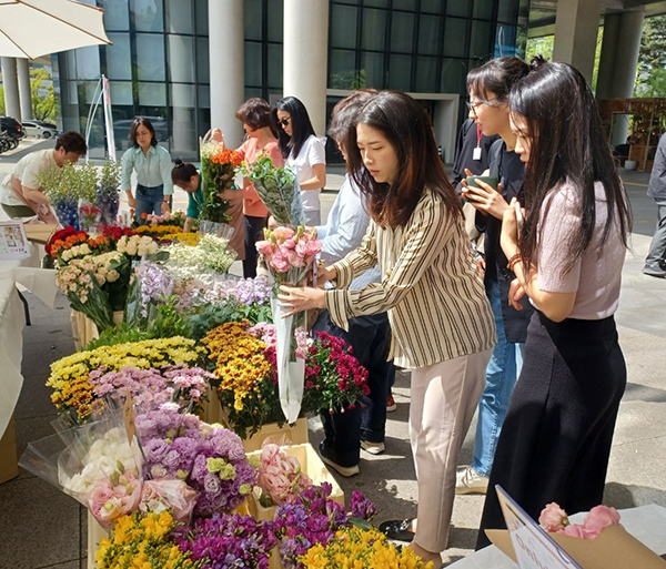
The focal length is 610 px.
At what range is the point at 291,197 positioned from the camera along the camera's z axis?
2209mm

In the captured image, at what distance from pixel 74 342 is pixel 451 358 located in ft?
11.1

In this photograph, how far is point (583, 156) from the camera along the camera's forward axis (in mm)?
1581

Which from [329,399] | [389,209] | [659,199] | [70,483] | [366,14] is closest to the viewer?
[70,483]

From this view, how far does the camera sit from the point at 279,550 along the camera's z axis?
138cm

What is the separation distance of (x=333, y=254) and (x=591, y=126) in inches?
55.3

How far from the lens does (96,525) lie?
1.60 meters

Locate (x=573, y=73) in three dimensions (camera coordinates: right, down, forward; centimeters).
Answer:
(65, -57, 163)

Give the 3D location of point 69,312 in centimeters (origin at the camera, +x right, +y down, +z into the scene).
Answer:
(-236, 25, 542)

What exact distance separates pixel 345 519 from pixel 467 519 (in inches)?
56.0

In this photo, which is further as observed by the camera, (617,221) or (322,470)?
(322,470)

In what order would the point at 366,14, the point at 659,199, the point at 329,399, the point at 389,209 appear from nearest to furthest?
the point at 389,209
the point at 329,399
the point at 659,199
the point at 366,14

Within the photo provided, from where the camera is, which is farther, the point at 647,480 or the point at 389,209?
the point at 647,480

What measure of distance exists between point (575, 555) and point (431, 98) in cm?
2206

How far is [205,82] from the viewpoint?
19531 mm

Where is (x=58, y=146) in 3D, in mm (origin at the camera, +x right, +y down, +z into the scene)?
(-2183, -1094, 4816)

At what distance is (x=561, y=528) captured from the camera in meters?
0.97

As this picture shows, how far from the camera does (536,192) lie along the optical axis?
165 cm

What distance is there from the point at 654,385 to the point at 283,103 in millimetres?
3157

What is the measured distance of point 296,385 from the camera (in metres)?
2.20

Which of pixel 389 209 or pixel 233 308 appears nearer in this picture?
pixel 389 209

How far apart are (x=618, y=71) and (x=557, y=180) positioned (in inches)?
1137

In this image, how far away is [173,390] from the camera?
188 cm
